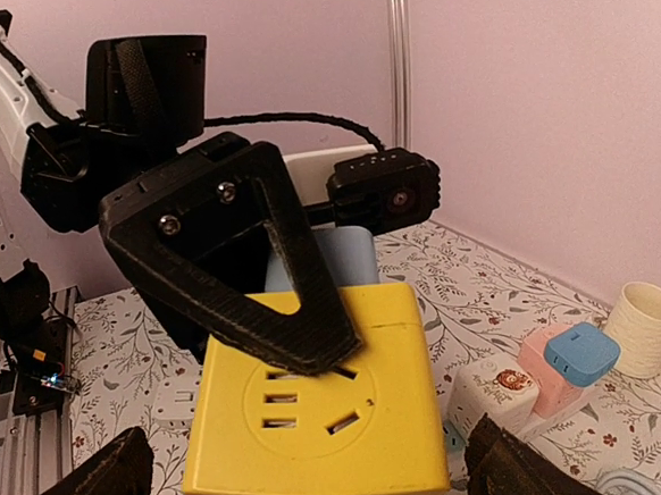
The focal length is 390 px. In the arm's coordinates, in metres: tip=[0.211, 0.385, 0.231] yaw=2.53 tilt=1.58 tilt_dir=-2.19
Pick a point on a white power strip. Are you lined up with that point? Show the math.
White power strip: at (175, 402)
Where the gripper would land if lowered vertically: (310, 451)
Offset right in the image ≈ -0.150 m
Offset up in the image ≈ 0.207 m
Image right, in the arm's axes = (cos(yaw), sin(yaw)) = (cos(2.53), sin(2.53)) = (-0.819, 0.574)
Image up, in the arm's axes = (-sin(yaw), cos(yaw)) = (-0.574, -0.819)
Move = offset right × image right + offset up × image up = -0.150 × (-0.819, 0.574) + 0.207 × (-0.574, -0.819) = (0.004, -0.256) m
Target = tip + move = (0.211, 0.385) + (0.004, -0.256) = (0.215, 0.129) m
Length of the move = √(0.004² + (-0.256)²) = 0.256 m
Lined up (within 0.02 m)? 0.256 ≥ 0.02, so no
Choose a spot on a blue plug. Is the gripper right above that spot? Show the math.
Blue plug: at (582, 352)
Where the gripper would land if lowered vertically: (310, 451)
Offset right in the image ≈ 0.223 m
Offset up in the image ≈ 0.135 m
Image right, in the arm's axes = (cos(yaw), sin(yaw)) = (cos(2.53), sin(2.53)) = (-0.819, 0.574)
Image up, in the arm's axes = (-sin(yaw), cos(yaw)) = (-0.574, -0.819)
Move = offset right × image right + offset up × image up = 0.223 × (-0.819, 0.574) + 0.135 × (-0.574, -0.819) = (-0.260, 0.017) m
Target = tip + move = (0.211, 0.385) + (-0.260, 0.017) = (-0.049, 0.402) m
Length of the move = √((-0.260)² + 0.017²) = 0.261 m
Lined up (within 0.02 m)? 0.261 ≥ 0.02, so no
